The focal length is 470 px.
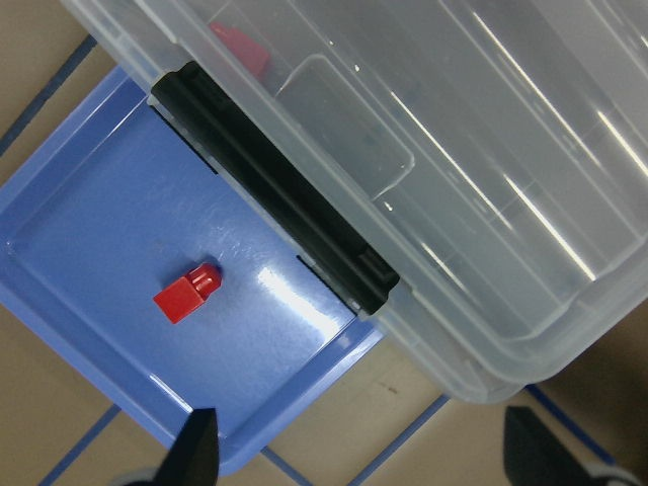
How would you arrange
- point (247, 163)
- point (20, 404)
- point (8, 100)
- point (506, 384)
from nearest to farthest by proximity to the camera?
point (247, 163) < point (506, 384) < point (8, 100) < point (20, 404)

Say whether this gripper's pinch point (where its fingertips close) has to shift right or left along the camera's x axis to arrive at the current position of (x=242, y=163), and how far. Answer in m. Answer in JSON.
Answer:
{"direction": "left", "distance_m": 0.060}

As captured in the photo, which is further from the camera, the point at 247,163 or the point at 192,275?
the point at 192,275

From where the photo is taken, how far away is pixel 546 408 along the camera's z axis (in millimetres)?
486

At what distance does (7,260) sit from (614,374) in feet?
2.003

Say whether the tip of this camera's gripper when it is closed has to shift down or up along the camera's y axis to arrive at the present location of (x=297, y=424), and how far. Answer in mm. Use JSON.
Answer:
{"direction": "down", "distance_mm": 130}

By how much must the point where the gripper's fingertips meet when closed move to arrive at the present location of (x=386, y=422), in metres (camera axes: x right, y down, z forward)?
(0.048, 0.129, 0.326)

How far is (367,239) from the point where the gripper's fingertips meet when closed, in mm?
132

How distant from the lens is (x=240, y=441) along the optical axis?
1.528ft

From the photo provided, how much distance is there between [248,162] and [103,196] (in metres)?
0.238

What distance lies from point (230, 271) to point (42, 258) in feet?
0.587

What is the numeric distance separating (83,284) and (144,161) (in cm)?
13.4

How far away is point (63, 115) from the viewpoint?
42.8 centimetres

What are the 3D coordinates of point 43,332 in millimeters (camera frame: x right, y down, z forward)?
(-265, 84, 435)

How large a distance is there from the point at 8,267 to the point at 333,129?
355 mm

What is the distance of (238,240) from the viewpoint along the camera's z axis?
1.477 ft

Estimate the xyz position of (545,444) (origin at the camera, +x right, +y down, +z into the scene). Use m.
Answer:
(0.056, 0.052, 0.120)

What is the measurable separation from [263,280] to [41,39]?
295 mm

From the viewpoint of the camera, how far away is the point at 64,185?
0.435 metres

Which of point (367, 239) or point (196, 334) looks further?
point (196, 334)

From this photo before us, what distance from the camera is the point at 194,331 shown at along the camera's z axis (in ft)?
1.521

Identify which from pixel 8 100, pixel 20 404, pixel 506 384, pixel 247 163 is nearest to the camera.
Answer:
pixel 247 163

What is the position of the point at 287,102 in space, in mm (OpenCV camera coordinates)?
(-24, -82, 276)

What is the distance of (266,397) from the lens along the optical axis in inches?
18.80

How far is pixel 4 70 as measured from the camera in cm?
41.9

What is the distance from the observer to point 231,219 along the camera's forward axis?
44.7 centimetres
